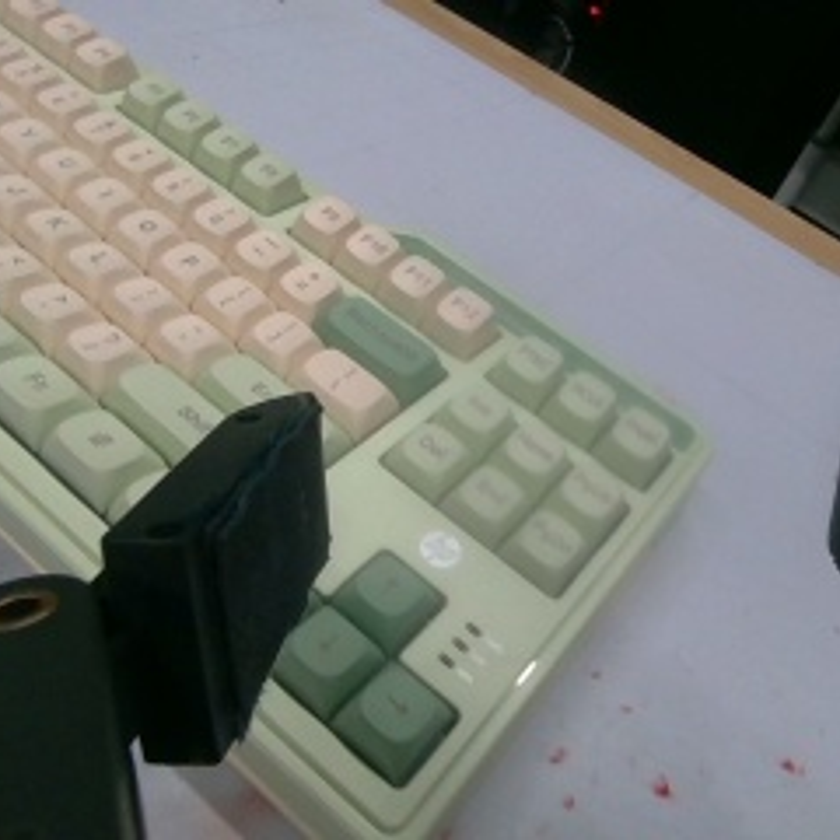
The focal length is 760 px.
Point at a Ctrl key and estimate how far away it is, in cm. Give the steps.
Pixel: (96, 453)
Endpoints: (73, 484), (127, 430)
Span in pixels = √((127 − 73)² + (484 − 430)²) = 76 px
Physical span ≈ 1.6 cm
Depth = focal length × physical span ÷ span in pixels = 760 × 1.6 ÷ 76 = 16.0 cm
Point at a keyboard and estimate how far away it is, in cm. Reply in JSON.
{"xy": [75, 274], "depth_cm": 20.6}
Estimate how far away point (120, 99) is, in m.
0.264
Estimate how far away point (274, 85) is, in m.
0.372
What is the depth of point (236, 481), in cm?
7.5
